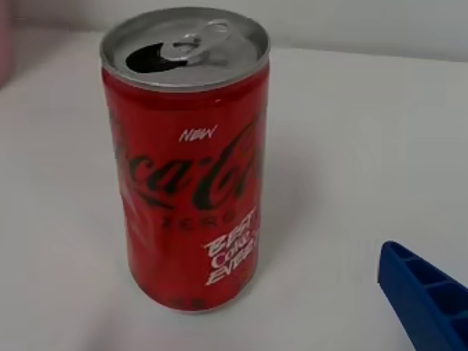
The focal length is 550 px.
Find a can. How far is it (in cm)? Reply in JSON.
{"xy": [187, 111], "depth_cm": 15.1}
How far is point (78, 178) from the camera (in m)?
0.27
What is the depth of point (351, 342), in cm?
19.1
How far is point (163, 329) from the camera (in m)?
0.20
